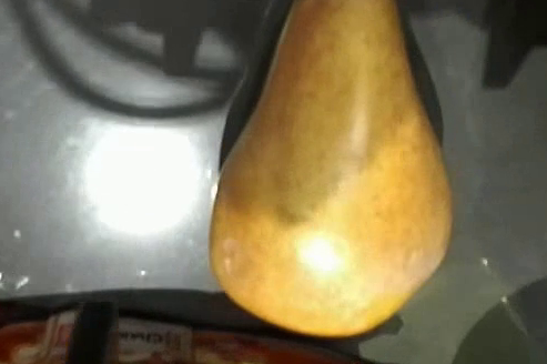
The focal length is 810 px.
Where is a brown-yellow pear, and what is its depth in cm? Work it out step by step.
Position in the image: (330, 224)
Endpoints: (284, 327), (404, 44)
Size in the image = sqrt((404 - 284)^2 + (327 - 44)^2) = 307 px
Actual size: about 8.3 cm
Depth = focal length * actual size / size in the image = 810 * 8.3 / 307 = 21.9 cm
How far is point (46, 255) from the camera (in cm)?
28.6
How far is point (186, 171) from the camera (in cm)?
27.3
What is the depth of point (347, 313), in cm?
22.3
